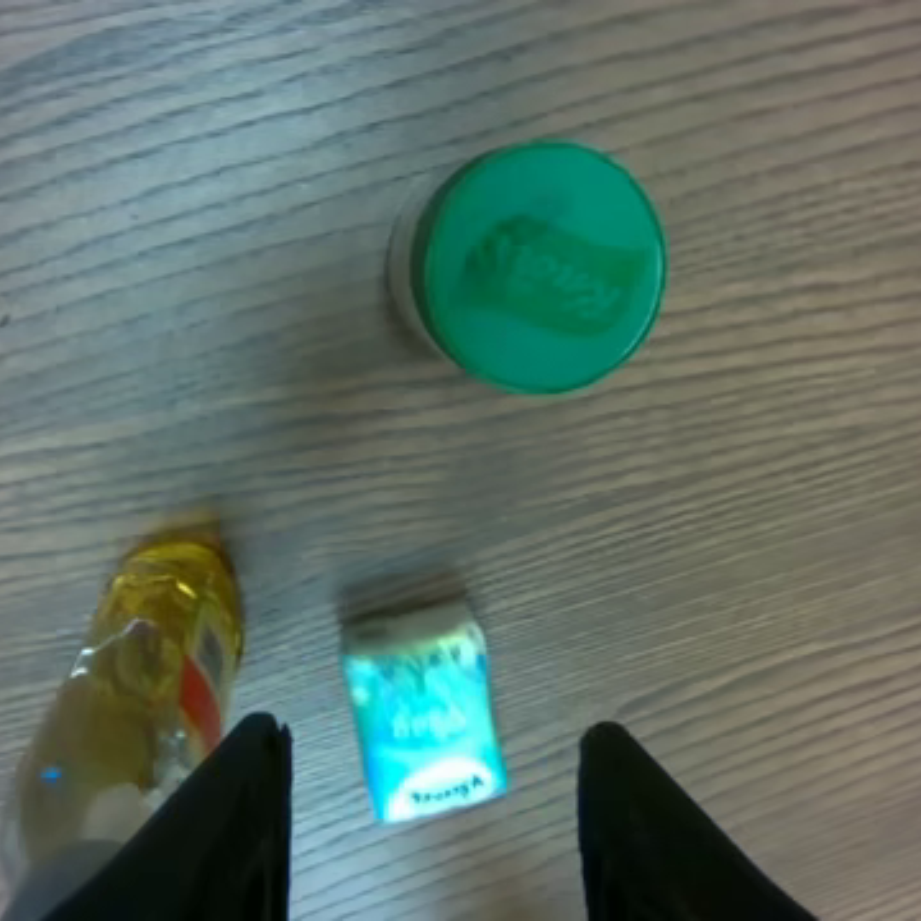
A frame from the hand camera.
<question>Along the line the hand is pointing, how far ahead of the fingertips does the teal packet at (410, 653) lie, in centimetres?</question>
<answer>17.2 cm</answer>
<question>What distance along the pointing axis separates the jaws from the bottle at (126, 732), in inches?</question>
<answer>3.1 in</answer>
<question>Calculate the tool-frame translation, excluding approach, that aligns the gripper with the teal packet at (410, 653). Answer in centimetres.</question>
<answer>1.8 cm to the left, 11.8 cm down</answer>
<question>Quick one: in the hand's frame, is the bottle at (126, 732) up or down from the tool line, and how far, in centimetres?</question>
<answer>6.9 cm down</answer>
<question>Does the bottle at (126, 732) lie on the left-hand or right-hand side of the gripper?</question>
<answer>left</answer>
